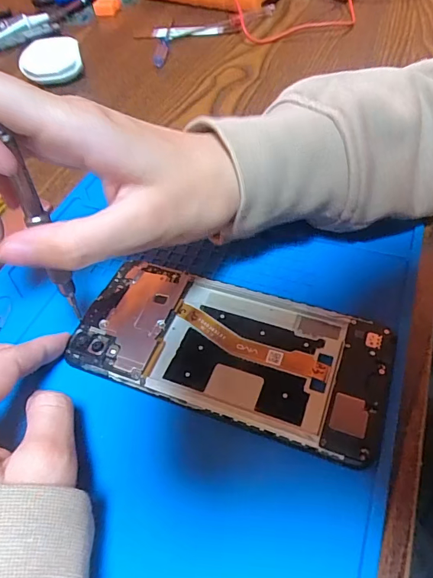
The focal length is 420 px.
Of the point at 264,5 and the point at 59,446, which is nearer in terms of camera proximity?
the point at 59,446

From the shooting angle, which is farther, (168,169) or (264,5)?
(264,5)

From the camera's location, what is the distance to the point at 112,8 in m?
0.522

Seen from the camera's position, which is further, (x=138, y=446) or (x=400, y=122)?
(x=400, y=122)

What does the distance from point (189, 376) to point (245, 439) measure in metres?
0.038

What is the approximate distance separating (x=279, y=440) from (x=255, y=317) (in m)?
0.063

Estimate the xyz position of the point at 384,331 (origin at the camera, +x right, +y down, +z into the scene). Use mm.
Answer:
(81, 20, 204)

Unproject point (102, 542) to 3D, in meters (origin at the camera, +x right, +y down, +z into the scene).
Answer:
(-0.043, 0.096, 0.160)

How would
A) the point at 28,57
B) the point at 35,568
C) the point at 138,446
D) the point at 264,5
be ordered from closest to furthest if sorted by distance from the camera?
the point at 35,568
the point at 138,446
the point at 28,57
the point at 264,5

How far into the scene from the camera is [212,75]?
1.322ft

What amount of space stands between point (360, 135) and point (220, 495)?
0.588ft

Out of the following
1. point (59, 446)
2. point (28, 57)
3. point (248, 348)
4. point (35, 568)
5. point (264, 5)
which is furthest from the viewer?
point (264, 5)

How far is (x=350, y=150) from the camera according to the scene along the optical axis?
21.2 cm

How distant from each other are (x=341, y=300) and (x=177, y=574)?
5.78 inches

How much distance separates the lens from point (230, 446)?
18.2 centimetres

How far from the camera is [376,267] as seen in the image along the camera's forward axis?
23.8 centimetres

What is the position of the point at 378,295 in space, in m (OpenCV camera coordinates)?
(0.087, 0.003, 0.227)

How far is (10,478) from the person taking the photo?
0.452 feet

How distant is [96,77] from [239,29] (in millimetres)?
163

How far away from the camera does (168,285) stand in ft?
0.748

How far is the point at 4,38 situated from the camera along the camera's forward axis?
18.56 inches

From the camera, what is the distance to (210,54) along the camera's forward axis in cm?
43.1

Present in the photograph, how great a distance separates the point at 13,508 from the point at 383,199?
0.695 ft
